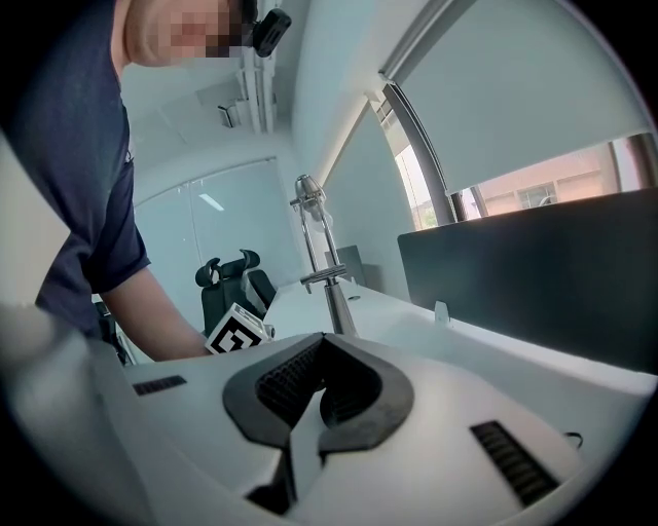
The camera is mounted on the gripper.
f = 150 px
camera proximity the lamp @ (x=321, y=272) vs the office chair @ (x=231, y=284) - The lamp.
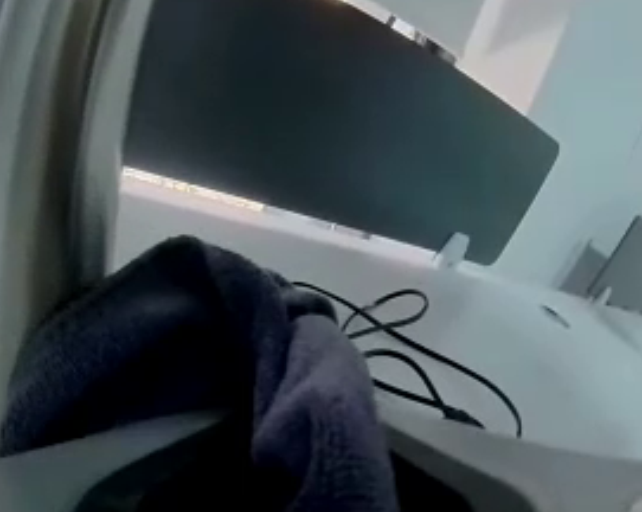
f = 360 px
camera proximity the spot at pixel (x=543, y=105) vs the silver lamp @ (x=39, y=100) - The silver lamp @ (x=39, y=100).
